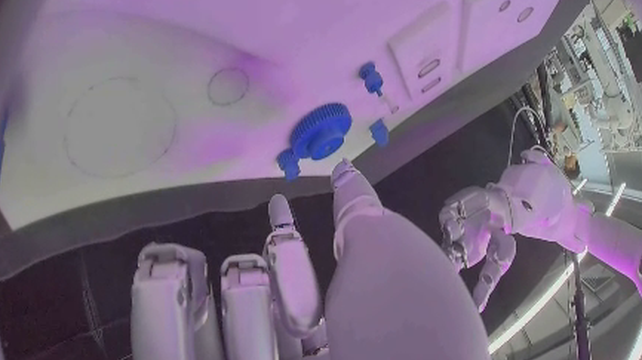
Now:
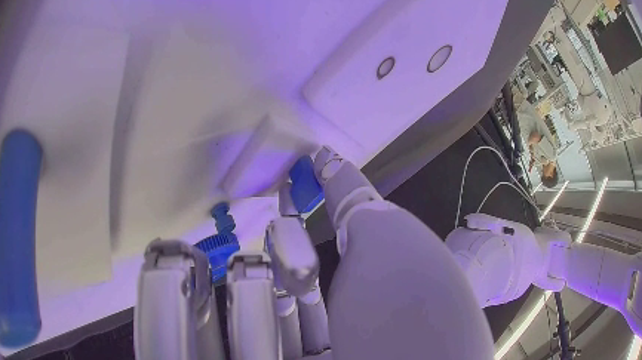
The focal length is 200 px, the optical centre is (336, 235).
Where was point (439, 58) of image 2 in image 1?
[523, 14]
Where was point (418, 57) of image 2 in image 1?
[516, 7]
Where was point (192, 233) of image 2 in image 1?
[334, 83]
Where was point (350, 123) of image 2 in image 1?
[470, 37]
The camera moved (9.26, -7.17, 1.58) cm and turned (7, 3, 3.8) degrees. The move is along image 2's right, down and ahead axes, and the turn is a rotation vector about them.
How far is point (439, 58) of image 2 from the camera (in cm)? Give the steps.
Same point in image 1: (523, 14)
Lens distortion: too large to triangulate
Estimated depth ~ 10.8 cm
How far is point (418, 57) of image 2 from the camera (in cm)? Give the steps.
Same point in image 1: (516, 7)
Lens distortion: too large to triangulate
Estimated depth ~ 9.8 cm
